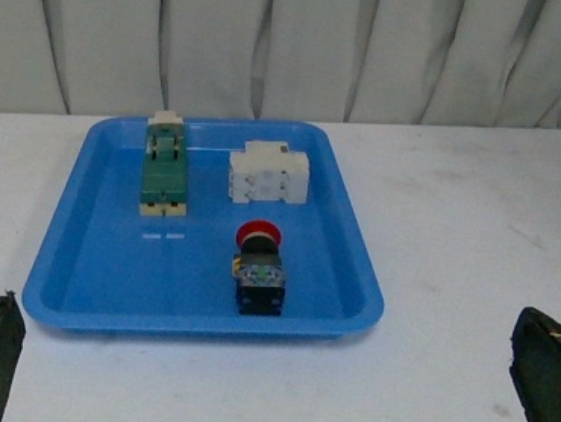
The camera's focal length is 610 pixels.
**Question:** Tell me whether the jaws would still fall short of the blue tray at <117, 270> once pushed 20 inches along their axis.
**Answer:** No.

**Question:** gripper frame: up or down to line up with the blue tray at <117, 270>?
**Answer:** Down.

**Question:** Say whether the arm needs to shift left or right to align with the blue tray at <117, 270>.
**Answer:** left

